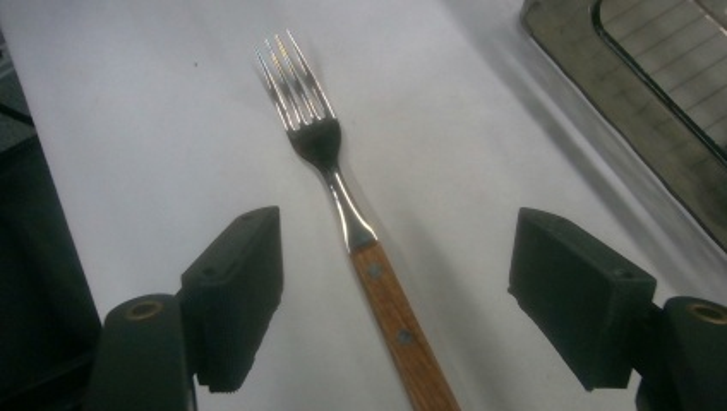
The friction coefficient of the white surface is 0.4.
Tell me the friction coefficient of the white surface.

It is 0.4.

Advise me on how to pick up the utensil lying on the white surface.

Grasp it by its wooden handle and keep clear of the pointed tines.

If I'm looking through this camera, how far away is the fork at (343, 206) in millimeters? A rough figure will do. Write numbers in words.

One hundred sixty-four millimetres.

How far apart are pixel (60, 31) and the fork at (343, 206) in real space, point to point in millimeters? A rough figure will do. Write numbers in words.

One hundred ninety-two millimetres.

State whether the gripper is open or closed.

The gripper is open.

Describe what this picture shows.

A fork with a wooden handle lies on a white surface between two dark gripper fingers, with part of a metal tray and wire rack at the upper right.

